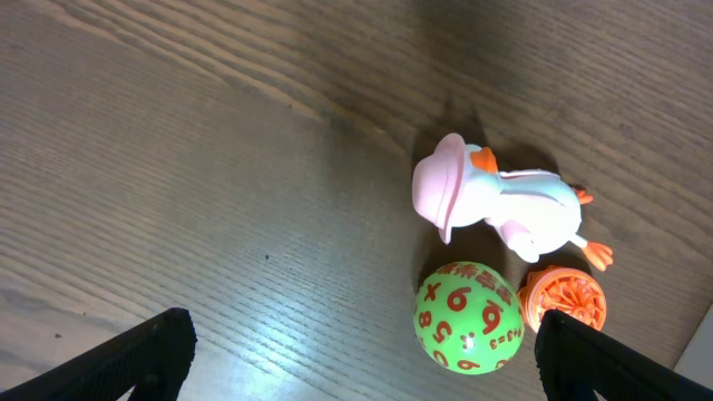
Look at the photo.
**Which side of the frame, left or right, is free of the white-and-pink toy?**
Left.

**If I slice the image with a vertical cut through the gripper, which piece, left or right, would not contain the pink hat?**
Left.

